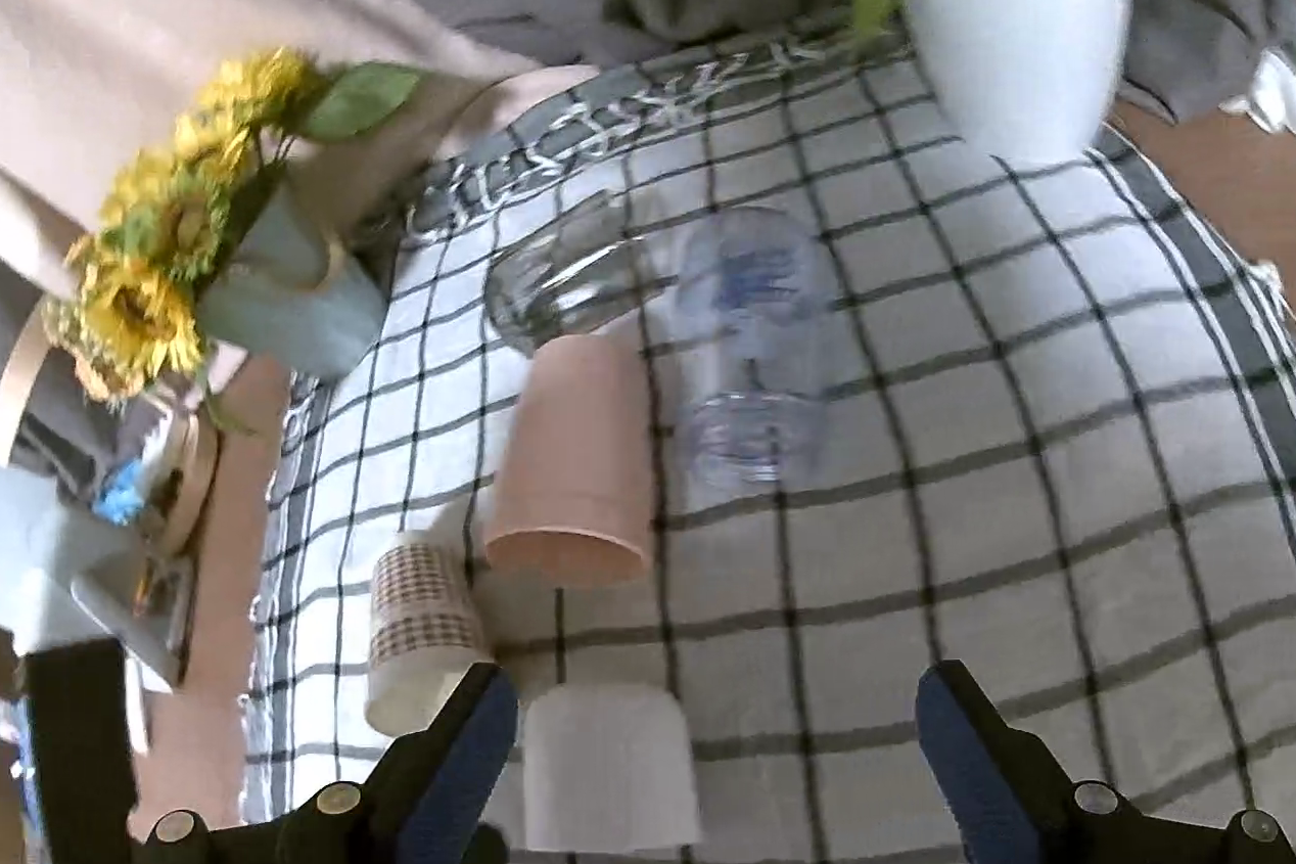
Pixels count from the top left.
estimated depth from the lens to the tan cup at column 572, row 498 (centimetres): 24.8
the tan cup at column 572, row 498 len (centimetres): 12.1
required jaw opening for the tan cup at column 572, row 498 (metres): 0.066
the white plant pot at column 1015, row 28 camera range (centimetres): 21.9
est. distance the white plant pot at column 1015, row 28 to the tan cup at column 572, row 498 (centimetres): 31.1
